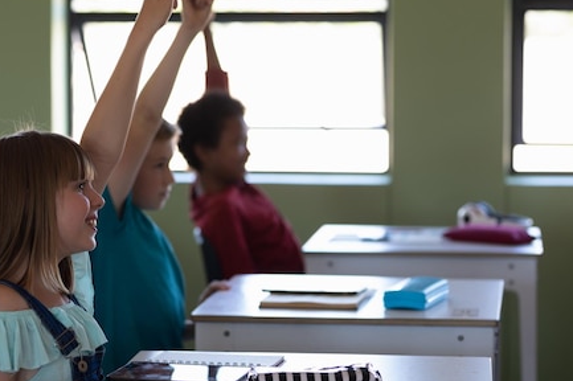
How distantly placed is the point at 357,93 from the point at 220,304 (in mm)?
2538

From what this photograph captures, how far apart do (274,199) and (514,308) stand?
107 centimetres

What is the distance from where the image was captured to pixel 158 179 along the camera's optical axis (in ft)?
10.3

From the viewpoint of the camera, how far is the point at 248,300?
324cm

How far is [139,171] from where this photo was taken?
10.2 feet

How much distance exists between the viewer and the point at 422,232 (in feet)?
15.4

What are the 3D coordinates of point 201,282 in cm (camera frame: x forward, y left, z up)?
(538, 36, -39)

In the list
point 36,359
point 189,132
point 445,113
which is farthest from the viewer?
point 445,113

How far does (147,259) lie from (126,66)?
0.78 meters

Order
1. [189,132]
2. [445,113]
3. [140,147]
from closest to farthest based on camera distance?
[140,147]
[189,132]
[445,113]

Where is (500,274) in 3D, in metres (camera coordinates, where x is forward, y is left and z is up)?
(4.15, -0.69, -0.27)

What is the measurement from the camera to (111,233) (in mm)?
2887

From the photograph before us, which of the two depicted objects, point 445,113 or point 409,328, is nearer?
point 409,328

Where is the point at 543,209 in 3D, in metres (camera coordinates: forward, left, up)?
(5.17, -1.03, -0.08)

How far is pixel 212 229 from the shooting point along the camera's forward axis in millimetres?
3981

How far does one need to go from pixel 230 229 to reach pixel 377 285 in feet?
2.22

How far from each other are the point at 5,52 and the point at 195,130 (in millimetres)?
1487

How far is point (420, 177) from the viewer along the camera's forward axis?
5.19 m

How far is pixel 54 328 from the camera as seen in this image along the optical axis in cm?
205

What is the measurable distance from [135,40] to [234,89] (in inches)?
129

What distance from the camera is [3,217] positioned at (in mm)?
2041

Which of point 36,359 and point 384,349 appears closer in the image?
point 36,359
